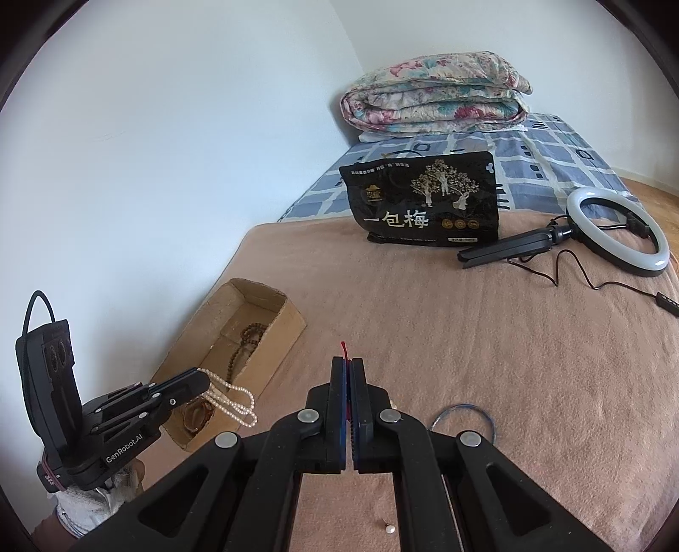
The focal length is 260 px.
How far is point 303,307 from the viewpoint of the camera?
0.416 meters

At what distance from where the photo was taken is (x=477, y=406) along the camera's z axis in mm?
226

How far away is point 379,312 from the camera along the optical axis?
0.357m

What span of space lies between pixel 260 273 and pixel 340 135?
30.23 inches

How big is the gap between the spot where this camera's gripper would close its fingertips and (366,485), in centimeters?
17.6

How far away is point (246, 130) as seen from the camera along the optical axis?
0.591 meters

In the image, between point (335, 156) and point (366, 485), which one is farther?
point (335, 156)

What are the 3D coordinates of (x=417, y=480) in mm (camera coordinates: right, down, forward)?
(18, 45, 50)

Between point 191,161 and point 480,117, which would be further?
point 480,117

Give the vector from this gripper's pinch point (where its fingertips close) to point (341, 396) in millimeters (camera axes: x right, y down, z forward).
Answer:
(-1, 0, -39)

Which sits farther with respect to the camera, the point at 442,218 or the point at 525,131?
the point at 525,131

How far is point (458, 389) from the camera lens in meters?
0.247

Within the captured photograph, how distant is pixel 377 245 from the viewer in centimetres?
45.7

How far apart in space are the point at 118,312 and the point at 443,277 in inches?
23.70

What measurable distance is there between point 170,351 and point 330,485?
12.97 inches

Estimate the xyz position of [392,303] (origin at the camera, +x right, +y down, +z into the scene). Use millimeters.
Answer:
(70, 11, 359)

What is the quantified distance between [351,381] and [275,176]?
0.752m

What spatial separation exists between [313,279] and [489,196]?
31.4cm

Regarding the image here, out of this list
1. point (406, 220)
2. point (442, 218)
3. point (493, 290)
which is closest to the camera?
point (493, 290)

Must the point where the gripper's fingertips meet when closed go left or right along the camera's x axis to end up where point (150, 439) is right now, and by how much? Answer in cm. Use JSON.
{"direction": "left", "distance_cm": 12.6}

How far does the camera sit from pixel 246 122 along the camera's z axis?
0.584 m

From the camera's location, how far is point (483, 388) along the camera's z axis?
0.235 metres

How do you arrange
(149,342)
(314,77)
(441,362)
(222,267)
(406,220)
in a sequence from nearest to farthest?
(441,362)
(406,220)
(149,342)
(222,267)
(314,77)

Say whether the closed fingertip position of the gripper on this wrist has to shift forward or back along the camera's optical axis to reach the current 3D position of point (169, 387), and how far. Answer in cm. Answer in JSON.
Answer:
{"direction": "forward", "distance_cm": 3.2}

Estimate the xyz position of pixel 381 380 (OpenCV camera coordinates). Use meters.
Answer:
(0.045, 0.098, 0.288)

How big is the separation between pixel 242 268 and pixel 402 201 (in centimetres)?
38.6

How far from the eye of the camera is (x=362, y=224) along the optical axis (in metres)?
0.443
